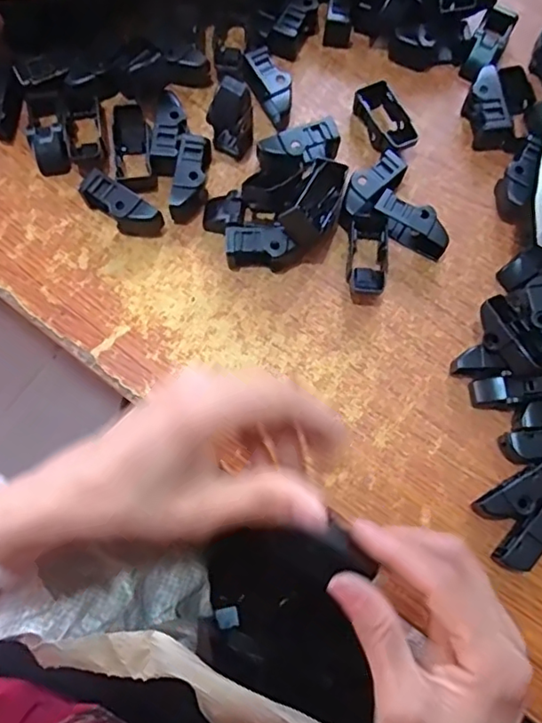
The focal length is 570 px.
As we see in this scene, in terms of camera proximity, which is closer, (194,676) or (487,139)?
(194,676)

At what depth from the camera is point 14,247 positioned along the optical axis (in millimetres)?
348

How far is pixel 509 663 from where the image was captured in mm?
219

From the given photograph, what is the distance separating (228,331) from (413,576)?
172 millimetres

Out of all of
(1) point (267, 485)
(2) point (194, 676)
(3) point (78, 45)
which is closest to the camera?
(1) point (267, 485)

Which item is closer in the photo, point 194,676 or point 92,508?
point 92,508

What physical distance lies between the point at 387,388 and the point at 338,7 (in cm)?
25.3

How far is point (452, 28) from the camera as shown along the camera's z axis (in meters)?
0.38

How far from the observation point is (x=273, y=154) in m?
0.35

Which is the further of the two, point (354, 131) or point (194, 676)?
point (354, 131)

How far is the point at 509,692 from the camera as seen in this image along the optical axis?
0.22m

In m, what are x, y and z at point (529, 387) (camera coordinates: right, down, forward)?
(0.145, 0.015, 0.321)

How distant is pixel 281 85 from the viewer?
0.36 m

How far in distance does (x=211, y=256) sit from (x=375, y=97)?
149 millimetres

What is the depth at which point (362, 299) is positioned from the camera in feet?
1.14

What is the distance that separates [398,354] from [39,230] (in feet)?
0.76

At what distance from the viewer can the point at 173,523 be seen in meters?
0.23

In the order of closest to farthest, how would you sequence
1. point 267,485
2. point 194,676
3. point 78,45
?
point 267,485
point 194,676
point 78,45

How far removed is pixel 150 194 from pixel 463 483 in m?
0.26

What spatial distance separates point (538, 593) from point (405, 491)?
8.8 centimetres

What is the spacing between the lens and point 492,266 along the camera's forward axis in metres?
0.36

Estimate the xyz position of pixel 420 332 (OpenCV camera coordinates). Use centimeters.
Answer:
(9.0, -1.7, 34.4)

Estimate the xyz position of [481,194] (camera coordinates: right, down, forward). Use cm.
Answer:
(13.6, -10.8, 36.8)
